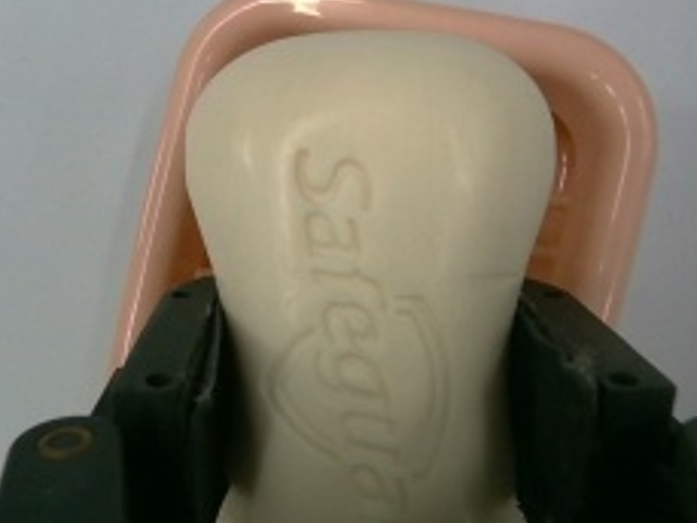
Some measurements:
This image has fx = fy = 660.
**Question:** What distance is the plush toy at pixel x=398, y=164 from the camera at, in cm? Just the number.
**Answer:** plush toy not found

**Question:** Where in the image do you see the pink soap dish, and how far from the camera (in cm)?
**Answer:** x=613, y=144, 11.0 cm

